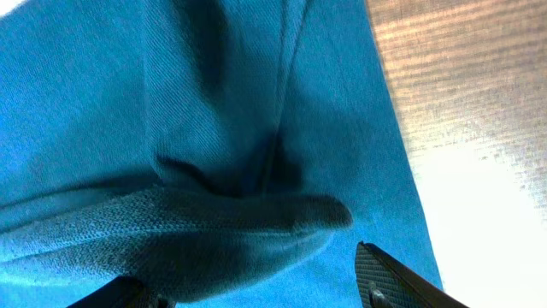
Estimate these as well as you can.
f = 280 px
Q1. My camera shows the garment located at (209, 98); should I move up or down in this frame to point straight at it?
A) down
B) up
A1. B) up

Q2. Tell me whether the garment is left or right of the end effector.
A) right
B) left
A2. B) left

